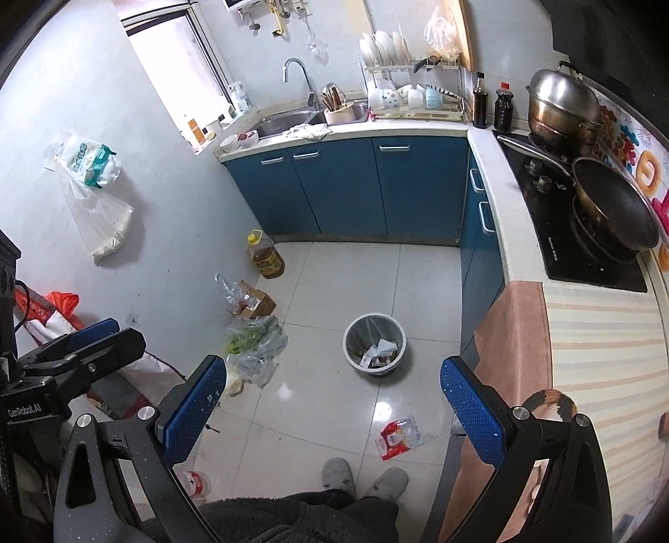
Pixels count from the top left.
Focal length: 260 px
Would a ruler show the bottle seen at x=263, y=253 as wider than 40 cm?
no
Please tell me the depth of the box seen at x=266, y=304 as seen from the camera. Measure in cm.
approx. 146.8 cm
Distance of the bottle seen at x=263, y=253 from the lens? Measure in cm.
approx. 152.2 cm
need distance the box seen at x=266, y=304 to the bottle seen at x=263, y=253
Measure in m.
approx. 0.309 m
